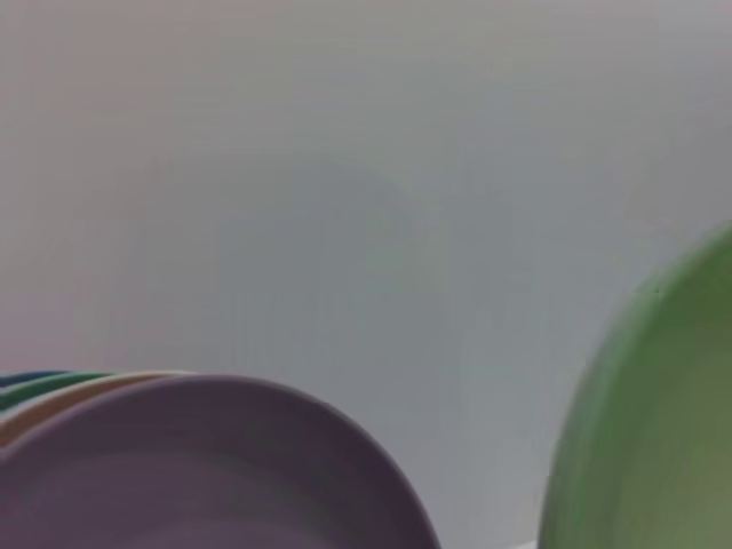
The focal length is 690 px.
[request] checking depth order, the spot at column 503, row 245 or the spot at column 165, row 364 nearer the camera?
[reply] The spot at column 165, row 364
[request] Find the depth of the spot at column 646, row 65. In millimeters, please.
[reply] 494 mm
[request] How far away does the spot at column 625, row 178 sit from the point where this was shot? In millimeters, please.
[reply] 494 mm
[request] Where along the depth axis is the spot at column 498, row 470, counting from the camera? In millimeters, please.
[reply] 482 mm
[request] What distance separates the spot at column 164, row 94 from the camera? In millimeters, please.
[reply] 381 mm
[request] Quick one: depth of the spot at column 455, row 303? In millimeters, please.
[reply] 455 mm
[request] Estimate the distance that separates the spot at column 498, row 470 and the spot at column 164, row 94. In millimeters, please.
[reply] 324 mm
